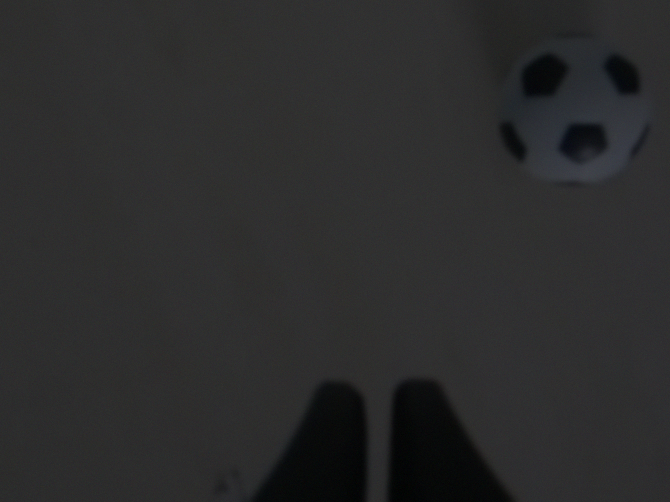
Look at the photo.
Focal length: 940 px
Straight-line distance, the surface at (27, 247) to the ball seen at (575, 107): 0.143 m.
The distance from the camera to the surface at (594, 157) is 0.206 m.
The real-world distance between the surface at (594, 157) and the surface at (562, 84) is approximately 0.018 m.
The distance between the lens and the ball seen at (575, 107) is 0.203 m.
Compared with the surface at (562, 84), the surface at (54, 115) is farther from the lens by 0.041 m.
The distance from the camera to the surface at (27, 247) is 0.249 m.
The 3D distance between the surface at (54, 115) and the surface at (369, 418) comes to 0.168 m.
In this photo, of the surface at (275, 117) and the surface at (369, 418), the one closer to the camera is the surface at (369, 418).
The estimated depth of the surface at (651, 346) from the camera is 0.240 m.
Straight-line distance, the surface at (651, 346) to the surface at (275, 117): 0.113 m.
